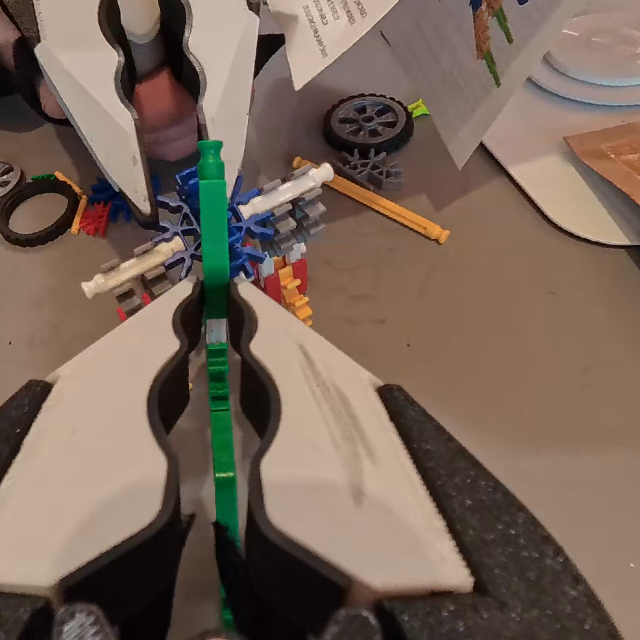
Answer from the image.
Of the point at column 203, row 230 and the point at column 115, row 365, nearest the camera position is the point at column 115, row 365.
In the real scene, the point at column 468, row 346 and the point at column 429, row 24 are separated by 0.143 m, point to point.
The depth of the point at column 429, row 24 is 0.249 m.
